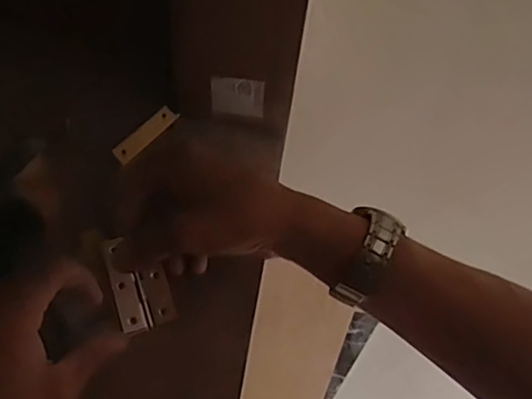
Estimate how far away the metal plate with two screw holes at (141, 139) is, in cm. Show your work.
Endpoints: (116, 159), (171, 111)
Physical size ≈ 6.5 cm
Apparent size = √((171 − 116)² + (159 − 111)²) = 73 px
Focal length ≈ 550 px
Depth = focal length × physical size / apparent size = 550 × 6.5 / 73 = 49.0 cm
